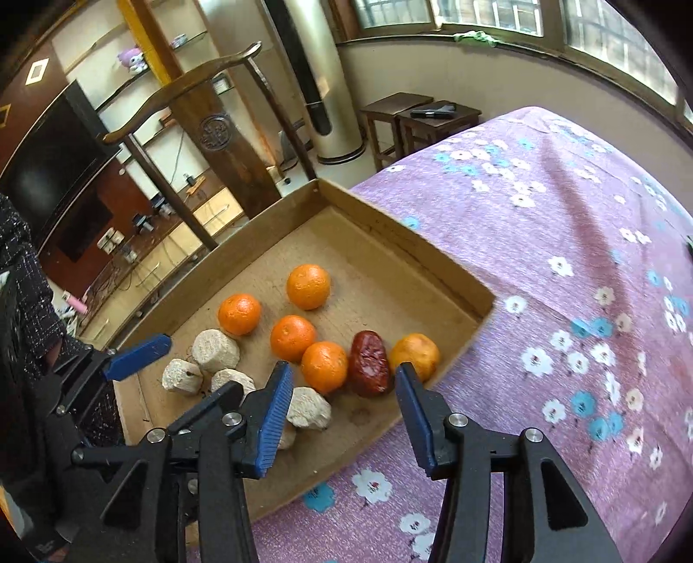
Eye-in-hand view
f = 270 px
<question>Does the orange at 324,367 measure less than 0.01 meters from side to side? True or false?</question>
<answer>False.</answer>
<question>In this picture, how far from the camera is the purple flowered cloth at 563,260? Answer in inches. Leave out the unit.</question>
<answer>7.4</answer>
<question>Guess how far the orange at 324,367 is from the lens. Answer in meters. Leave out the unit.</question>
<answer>0.165</answer>
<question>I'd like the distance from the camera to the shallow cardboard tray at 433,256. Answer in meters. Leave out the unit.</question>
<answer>0.184</answer>
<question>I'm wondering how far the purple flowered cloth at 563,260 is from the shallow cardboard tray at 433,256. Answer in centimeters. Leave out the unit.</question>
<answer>14.5</answer>
